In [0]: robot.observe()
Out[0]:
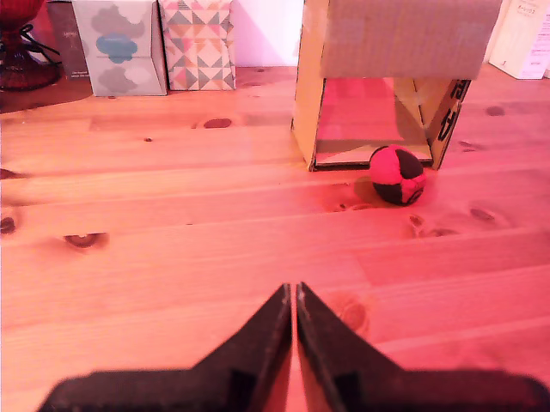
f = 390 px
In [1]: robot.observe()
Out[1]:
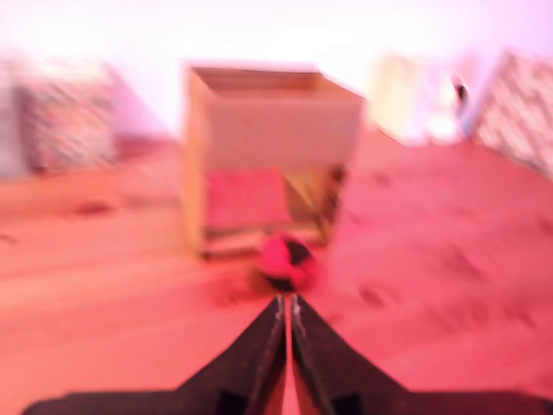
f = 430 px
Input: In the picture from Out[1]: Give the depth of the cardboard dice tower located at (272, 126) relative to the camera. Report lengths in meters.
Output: Close to 0.390 m.
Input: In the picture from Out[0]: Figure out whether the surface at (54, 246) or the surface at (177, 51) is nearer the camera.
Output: That's the surface at (54, 246).
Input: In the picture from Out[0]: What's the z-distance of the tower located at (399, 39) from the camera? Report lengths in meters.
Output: It's roughly 0.352 m from the lens.
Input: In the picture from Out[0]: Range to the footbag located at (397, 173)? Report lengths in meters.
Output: Roughly 0.374 m from the viewpoint.
